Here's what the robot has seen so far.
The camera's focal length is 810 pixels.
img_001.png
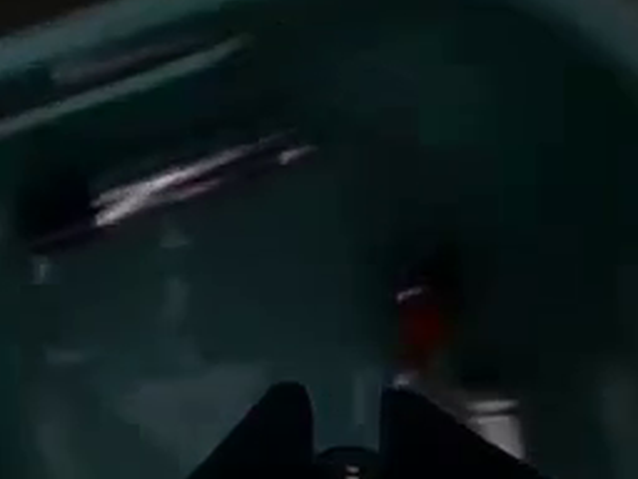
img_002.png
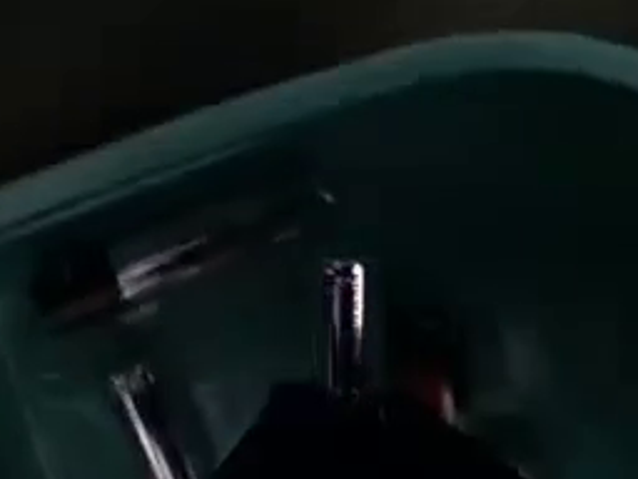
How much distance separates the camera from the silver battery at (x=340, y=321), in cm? Approximately 9.9 cm.
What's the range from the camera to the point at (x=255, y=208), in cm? I'd estimate 12.5 cm.
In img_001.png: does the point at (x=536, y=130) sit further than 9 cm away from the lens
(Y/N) Y
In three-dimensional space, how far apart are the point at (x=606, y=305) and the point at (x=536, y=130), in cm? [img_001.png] Close to 3.3 cm.
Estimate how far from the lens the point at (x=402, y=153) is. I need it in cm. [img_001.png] I'd say 13.3 cm.
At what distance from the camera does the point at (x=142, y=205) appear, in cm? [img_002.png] 12.4 cm from the camera.
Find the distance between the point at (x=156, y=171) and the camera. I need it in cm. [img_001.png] That's 13.1 cm.
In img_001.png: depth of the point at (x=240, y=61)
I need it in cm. Roughly 12.5 cm.
